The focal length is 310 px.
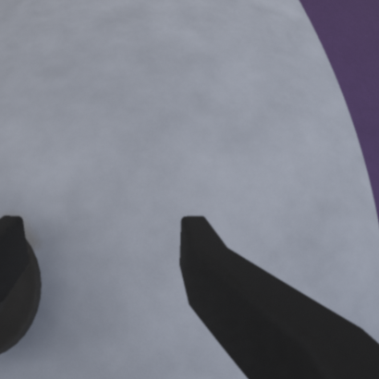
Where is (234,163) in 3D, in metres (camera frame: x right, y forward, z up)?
(0.037, 0.250, 0.021)

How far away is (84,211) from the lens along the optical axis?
21.1cm

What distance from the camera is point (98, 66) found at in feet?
0.93

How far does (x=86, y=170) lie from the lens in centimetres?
22.7

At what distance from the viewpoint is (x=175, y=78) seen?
28.9cm

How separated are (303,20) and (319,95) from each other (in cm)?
17.2

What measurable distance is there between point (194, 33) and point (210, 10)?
0.226ft

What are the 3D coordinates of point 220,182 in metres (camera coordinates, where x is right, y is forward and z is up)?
(0.024, 0.240, 0.005)

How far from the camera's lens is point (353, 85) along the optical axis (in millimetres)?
1884

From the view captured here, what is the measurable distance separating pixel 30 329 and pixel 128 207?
0.11m

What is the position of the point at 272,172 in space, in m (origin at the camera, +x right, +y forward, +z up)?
(0.070, 0.253, 0.014)

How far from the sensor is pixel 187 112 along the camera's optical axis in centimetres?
26.9

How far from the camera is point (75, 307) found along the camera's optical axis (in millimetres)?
179

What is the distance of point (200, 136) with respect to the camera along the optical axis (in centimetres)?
25.8

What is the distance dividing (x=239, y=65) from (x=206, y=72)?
4.3 centimetres

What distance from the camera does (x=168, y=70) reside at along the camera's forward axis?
292 millimetres
